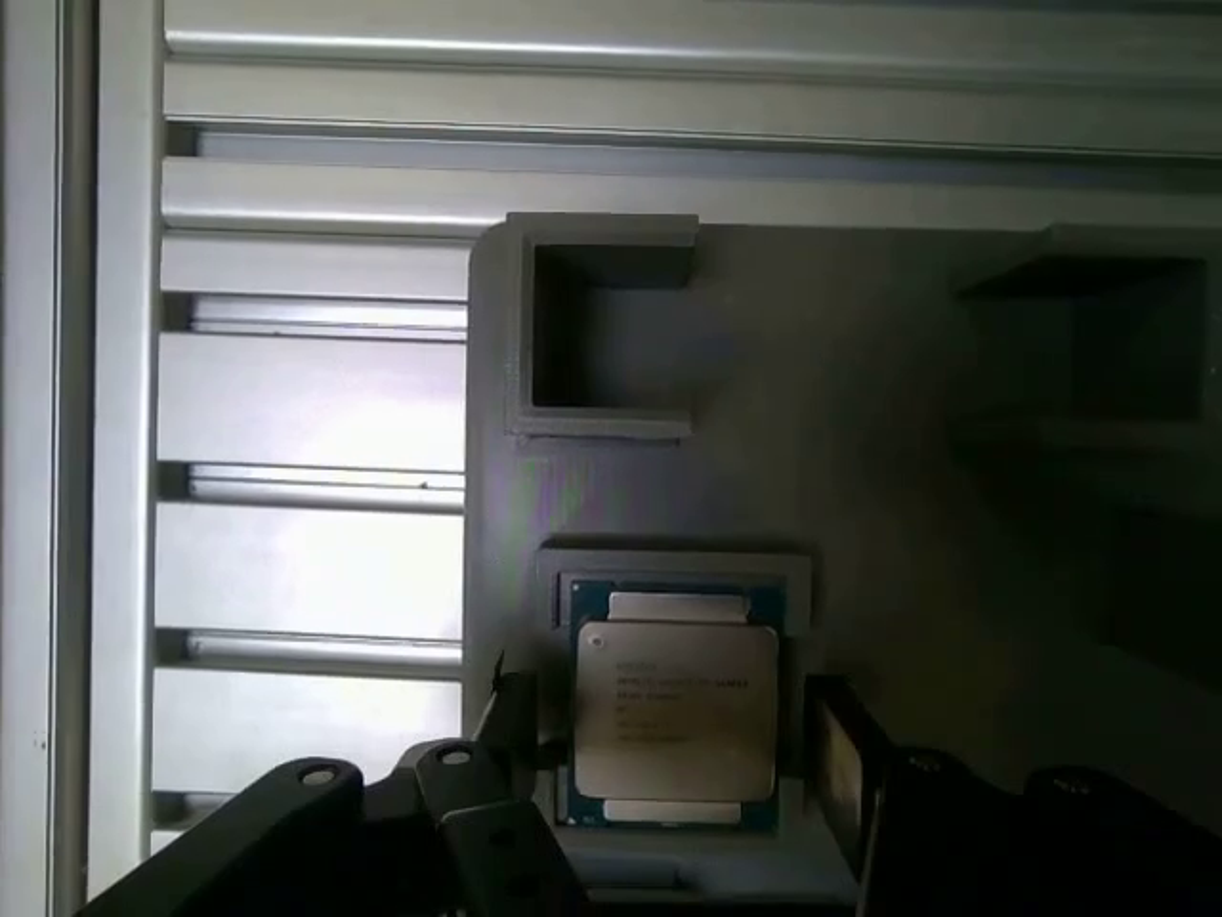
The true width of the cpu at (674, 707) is four centimetres.
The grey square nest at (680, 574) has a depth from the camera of sixteen centimetres.
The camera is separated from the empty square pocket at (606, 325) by seventeen centimetres.
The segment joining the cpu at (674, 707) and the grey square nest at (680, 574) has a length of three centimetres.
